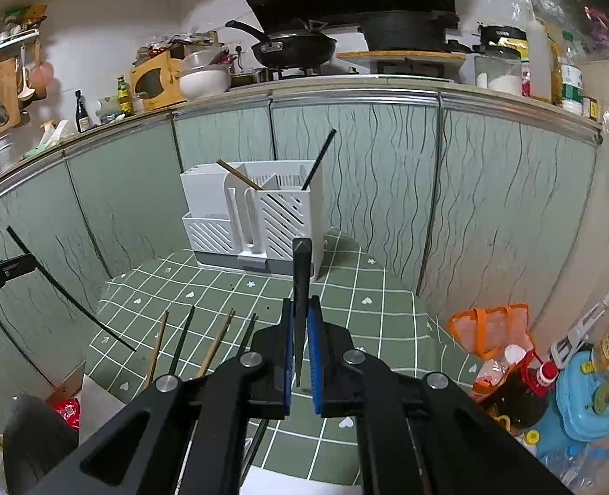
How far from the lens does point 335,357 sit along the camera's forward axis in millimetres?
85

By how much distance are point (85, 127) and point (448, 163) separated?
1490mm

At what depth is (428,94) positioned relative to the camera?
48.2cm

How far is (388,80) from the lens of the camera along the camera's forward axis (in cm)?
50.8

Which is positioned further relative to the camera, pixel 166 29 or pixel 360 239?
pixel 166 29

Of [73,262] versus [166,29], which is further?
[166,29]

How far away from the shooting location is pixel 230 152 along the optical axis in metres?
0.818

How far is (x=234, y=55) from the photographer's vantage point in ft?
3.870

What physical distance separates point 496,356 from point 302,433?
553 millimetres

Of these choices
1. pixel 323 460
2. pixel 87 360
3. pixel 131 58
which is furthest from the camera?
pixel 131 58

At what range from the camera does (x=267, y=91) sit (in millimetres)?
659

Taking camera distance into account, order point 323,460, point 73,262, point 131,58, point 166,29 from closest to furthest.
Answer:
point 323,460, point 73,262, point 131,58, point 166,29

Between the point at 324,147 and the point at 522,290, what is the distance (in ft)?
2.288

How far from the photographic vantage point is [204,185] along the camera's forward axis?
42.6 cm

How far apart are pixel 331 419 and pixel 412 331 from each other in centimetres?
16.3

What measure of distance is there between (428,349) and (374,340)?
0.075 m

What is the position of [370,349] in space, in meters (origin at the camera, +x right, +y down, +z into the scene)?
(0.086, 0.132, 0.326)

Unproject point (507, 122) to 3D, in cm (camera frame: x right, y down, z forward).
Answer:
(44.4, -26.7, 41.5)

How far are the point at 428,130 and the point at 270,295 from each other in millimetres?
491

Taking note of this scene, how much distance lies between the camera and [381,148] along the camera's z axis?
1.988 feet

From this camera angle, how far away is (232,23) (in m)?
0.543

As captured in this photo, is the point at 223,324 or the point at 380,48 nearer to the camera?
the point at 223,324

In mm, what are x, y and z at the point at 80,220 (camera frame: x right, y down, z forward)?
(-699, -82, 624)
